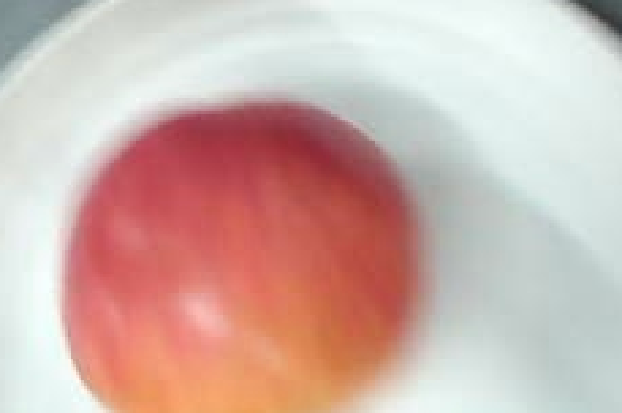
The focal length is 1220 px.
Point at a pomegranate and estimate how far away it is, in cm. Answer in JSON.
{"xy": [240, 292], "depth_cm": 22.9}
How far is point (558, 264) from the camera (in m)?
0.28
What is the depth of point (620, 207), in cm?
27.0
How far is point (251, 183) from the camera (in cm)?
23.9
